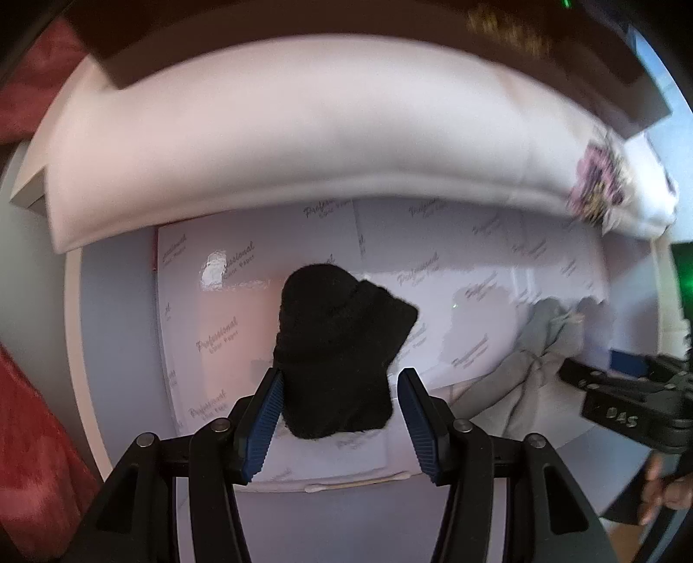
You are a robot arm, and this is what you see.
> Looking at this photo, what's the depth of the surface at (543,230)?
0.196 metres
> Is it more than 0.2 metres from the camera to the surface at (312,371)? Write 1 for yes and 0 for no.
0
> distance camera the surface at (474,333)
0.181 metres
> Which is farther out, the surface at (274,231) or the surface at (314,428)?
the surface at (274,231)
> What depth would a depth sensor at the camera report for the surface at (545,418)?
0.151 metres
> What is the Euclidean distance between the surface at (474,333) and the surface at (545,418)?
0.099 metres
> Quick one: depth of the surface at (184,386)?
0.156 metres
